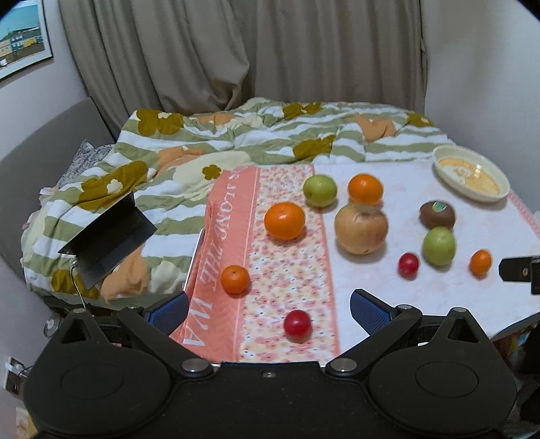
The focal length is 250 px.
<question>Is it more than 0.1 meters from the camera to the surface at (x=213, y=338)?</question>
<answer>yes</answer>
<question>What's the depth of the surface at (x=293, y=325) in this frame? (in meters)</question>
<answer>0.249 meters</answer>
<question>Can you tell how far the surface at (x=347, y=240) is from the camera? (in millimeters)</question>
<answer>303 millimeters</answer>
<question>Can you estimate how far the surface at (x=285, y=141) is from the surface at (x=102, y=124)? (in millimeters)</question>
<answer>1287 millimeters</answer>
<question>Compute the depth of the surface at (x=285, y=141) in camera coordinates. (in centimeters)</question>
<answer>94.0 centimeters</answer>
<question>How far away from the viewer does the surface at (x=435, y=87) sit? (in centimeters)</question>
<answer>102.8 centimeters</answer>
